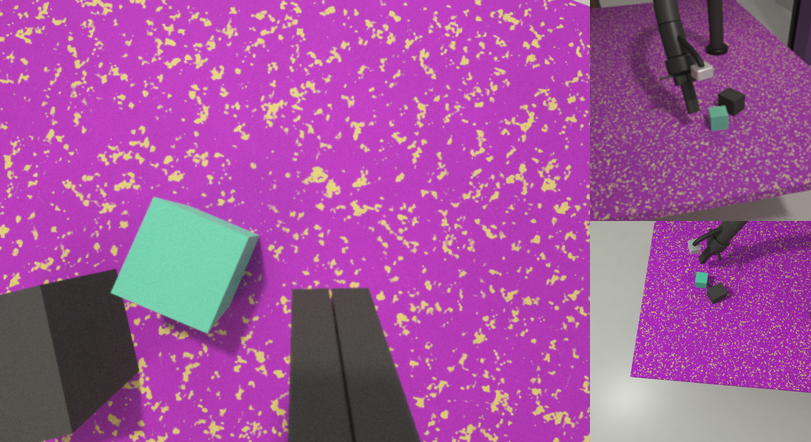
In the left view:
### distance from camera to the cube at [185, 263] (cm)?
Roughly 11.5 centimeters

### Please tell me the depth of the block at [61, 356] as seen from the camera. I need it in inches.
Roughly 4.3 inches

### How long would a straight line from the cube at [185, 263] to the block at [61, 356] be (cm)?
Roughly 5.9 centimeters

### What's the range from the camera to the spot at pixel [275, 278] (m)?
Roughly 0.158 meters

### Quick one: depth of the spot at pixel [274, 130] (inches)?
Roughly 6.3 inches

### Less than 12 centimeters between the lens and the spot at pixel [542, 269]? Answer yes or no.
No

